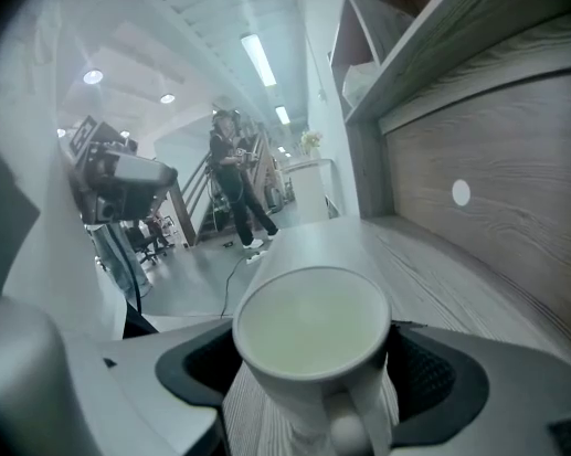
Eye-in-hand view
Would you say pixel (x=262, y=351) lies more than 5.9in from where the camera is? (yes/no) No
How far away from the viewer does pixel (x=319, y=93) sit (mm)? 1436mm or so.
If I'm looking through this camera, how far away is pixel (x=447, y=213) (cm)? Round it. The depth is 26cm.
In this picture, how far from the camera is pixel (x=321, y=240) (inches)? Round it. Somewhere near 19in.
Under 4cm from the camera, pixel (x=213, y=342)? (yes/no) No
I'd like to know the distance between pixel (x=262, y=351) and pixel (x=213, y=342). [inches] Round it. It's about 1in.
